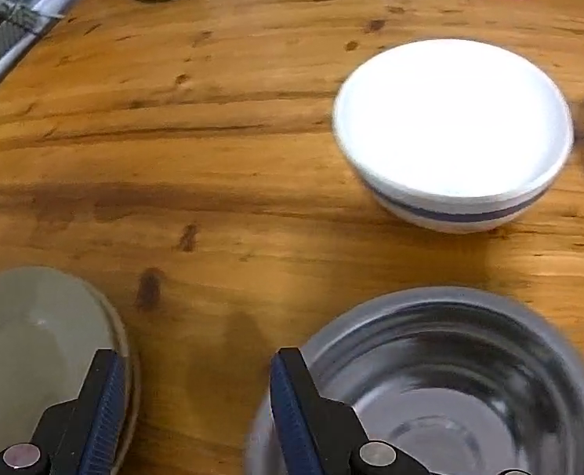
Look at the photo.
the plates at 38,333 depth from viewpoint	9 inches
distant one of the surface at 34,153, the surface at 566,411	the surface at 34,153
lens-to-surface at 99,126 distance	14 inches
